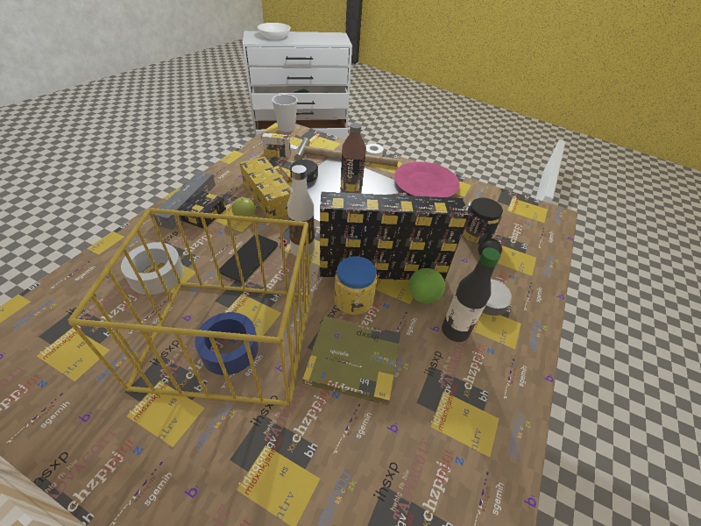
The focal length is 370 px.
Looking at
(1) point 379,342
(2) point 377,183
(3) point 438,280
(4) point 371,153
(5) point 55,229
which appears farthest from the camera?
(5) point 55,229

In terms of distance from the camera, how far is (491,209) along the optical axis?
94.1 cm

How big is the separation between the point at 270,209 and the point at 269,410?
520mm

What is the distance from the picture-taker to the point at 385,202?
29.89 inches

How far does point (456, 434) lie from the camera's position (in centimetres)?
64.9

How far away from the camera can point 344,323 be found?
769 millimetres

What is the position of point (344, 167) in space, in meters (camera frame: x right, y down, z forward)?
(-0.016, -0.266, 1.046)

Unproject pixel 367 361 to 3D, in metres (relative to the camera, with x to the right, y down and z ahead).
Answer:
(0.033, 0.188, 0.711)

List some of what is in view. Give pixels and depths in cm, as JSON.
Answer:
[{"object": "plate", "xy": [427, 180], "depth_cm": 117.7}, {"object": "phone", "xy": [248, 258], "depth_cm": 89.6}, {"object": "box", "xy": [390, 232], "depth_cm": 77.9}]

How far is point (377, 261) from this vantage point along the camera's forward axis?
2.764ft

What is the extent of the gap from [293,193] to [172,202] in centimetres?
38.4

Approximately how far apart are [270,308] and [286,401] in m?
0.219

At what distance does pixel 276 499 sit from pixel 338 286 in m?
0.378

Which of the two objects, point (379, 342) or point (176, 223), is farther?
point (176, 223)

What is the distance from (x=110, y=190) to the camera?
84.15 inches

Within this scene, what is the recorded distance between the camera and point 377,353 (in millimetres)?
724

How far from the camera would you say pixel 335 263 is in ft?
2.776

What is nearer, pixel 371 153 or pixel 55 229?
pixel 371 153
